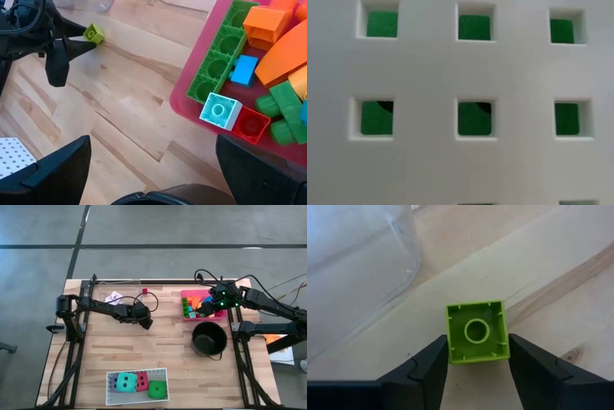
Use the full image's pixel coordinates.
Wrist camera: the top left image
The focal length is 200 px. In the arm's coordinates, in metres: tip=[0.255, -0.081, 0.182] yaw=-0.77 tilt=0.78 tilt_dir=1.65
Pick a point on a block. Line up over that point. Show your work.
Block: pixel (94, 33)
Spot straight below the gripper: (234, 141)
Gap right in the image ≈ -0.237 m
Gap up in the image ≈ 0.207 m
Image right, in the arm's axes = (cos(yaw), sin(yaw)) = (cos(-0.77), sin(-0.77)) = (0.718, -0.696)
Image up, in the arm's axes = (-sin(yaw), cos(yaw)) = (0.696, 0.718)
Move = gap right * image right + gap up * image up = -0.237 * (0.718, -0.696) + 0.207 * (0.696, 0.718) = (-0.026, 0.314) m
New position = tip + move = (0.255, -0.081) + (-0.026, 0.314) = (0.229, 0.233) m
Length of the move = sqrt((-0.026)^2 + 0.314^2) = 0.315 m
Lined up already (within 0.02 m)? 0.315 >= 0.02, so no
